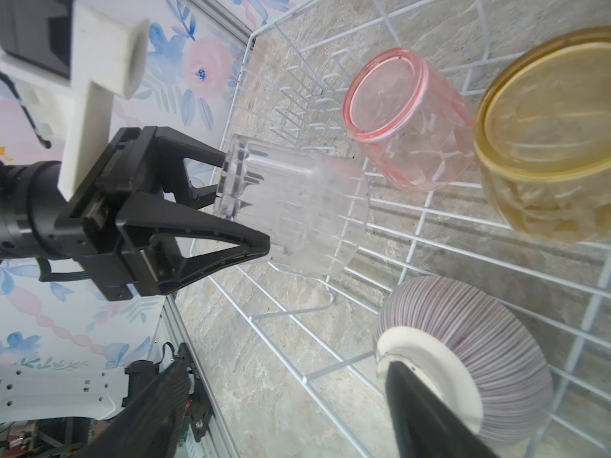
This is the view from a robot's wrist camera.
[INFO] nearer to lens (the surface at (48, 386) / the surface at (184, 428)): the surface at (48, 386)
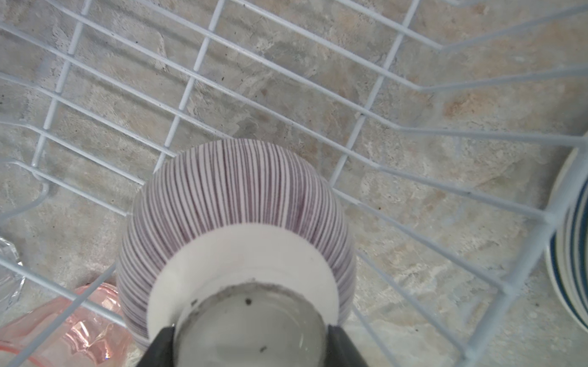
[INFO] nearer to lens (the surface at (544, 44) / the surface at (113, 31)): the surface at (113, 31)
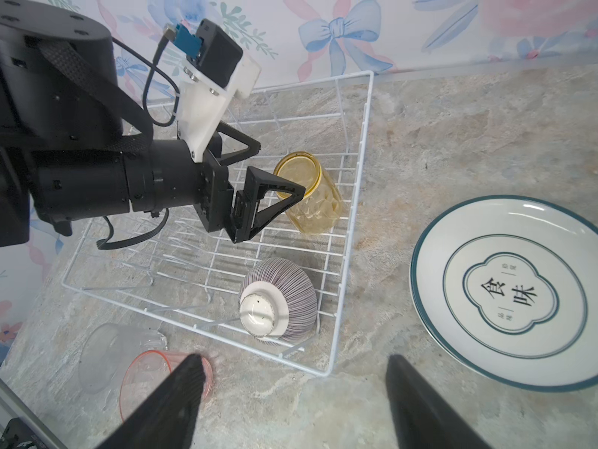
[INFO] nearer to lens (the surface at (523, 53) / the surface at (182, 394)): the surface at (182, 394)
